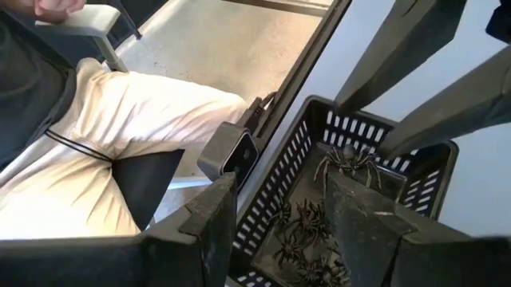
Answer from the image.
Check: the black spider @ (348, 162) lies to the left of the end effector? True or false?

false

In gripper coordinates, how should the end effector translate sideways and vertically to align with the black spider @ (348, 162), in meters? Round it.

The gripper should go 0.07 meters right and 0.04 meters down.

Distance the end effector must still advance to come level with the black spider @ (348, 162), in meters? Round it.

0.11 meters in the pointing direction.

